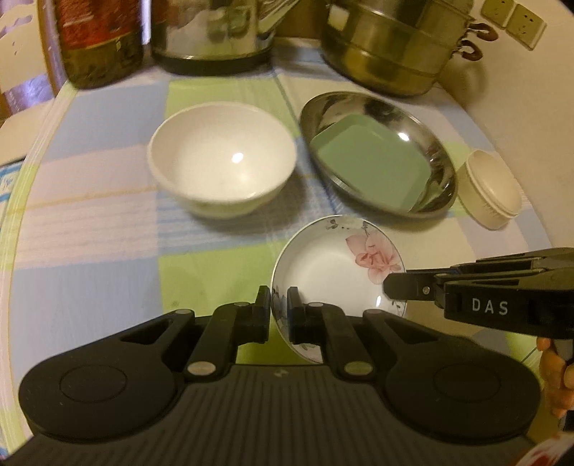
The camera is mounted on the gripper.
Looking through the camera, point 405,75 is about 37.2 cm away.
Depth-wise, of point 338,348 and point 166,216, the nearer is point 338,348.
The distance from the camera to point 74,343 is 15.9 cm.
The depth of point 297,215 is 26.6 cm.
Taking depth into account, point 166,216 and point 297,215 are 12.8 cm apart.
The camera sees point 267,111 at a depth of 34.8 cm.
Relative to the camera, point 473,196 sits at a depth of 29.2 cm.
